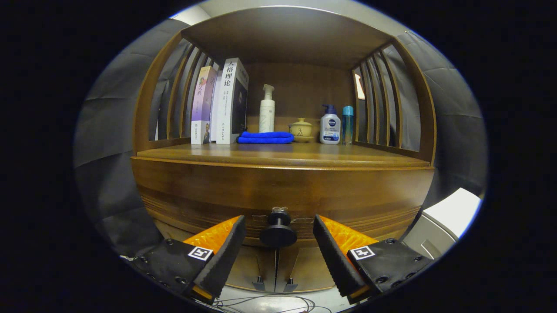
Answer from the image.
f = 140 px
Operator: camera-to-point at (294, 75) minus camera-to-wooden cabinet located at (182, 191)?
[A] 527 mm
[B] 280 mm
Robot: [B] 280 mm
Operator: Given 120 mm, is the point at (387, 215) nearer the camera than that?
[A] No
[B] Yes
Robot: [A] No
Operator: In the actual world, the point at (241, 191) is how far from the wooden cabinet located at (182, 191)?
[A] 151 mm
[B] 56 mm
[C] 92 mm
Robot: [C] 92 mm
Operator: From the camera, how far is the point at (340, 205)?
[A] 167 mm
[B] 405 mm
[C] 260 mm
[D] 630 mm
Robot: [A] 167 mm
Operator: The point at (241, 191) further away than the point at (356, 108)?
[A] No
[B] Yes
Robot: [A] No
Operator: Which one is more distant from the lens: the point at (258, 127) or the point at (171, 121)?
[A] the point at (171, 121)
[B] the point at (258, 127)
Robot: [B] the point at (258, 127)
